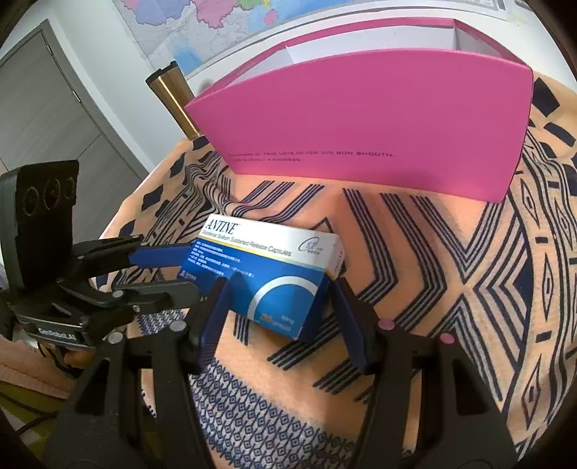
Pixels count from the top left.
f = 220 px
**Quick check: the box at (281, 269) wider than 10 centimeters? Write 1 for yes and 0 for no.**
0

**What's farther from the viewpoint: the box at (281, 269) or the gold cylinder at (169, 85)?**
the gold cylinder

